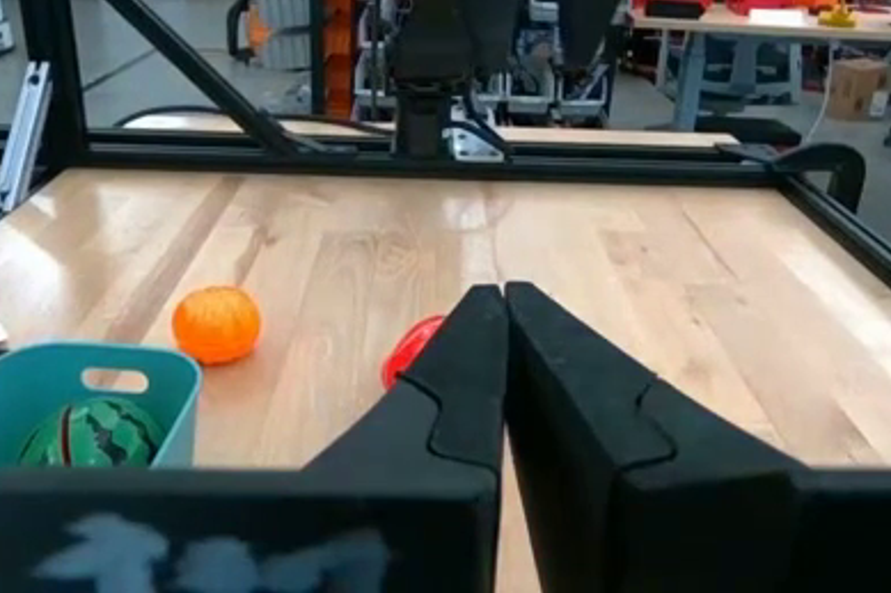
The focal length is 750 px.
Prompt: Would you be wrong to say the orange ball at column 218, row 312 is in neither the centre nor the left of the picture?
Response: Yes

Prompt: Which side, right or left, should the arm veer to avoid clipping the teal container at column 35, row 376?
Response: Right

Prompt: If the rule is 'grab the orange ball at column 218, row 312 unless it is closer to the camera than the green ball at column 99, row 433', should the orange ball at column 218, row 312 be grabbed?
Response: Yes

